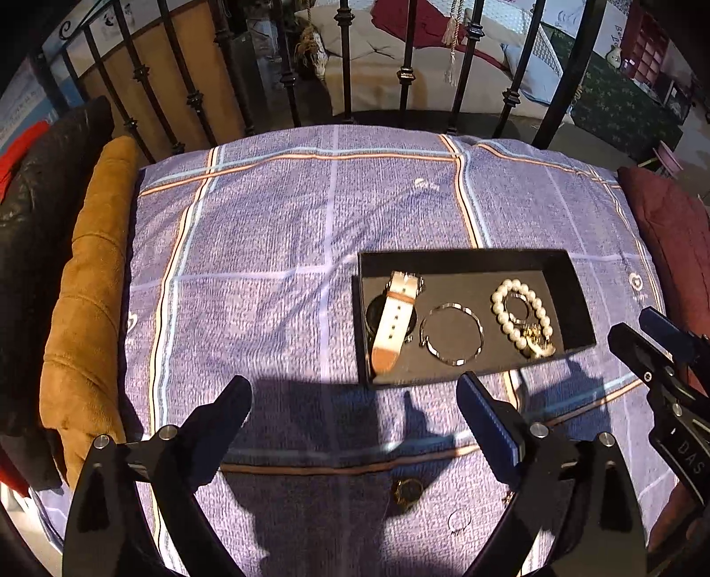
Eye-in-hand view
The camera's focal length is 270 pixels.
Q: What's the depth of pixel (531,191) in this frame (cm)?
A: 27.4
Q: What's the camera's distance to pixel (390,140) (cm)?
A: 30.8
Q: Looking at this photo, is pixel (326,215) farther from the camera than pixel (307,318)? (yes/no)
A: yes
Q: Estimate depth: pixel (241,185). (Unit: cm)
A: 26.9
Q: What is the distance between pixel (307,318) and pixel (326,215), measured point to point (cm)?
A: 10.2
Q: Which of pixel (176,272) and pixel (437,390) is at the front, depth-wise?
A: pixel (437,390)
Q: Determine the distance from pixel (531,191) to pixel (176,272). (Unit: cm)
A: 41.9
